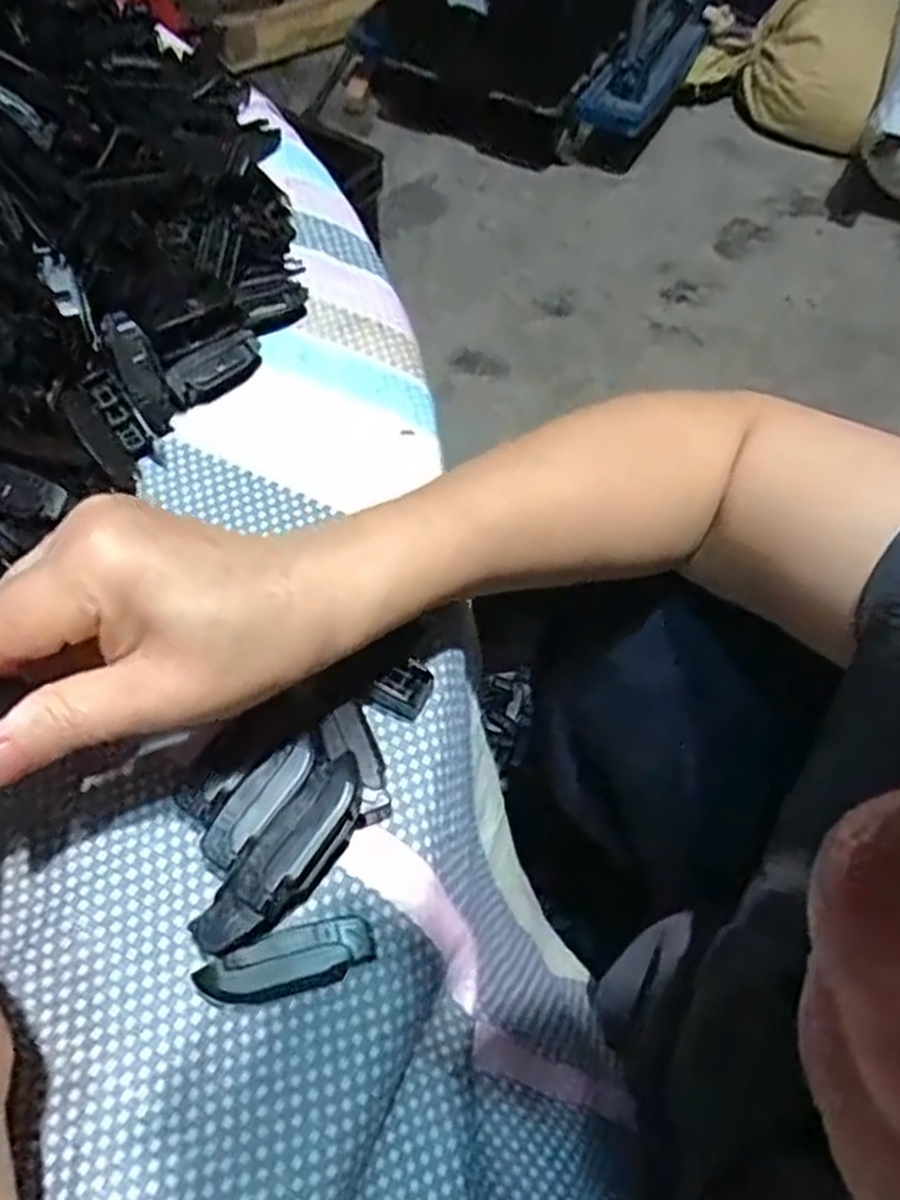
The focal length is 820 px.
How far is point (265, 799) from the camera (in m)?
0.277
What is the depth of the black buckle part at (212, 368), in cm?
37.8
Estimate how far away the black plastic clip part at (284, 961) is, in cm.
25.6
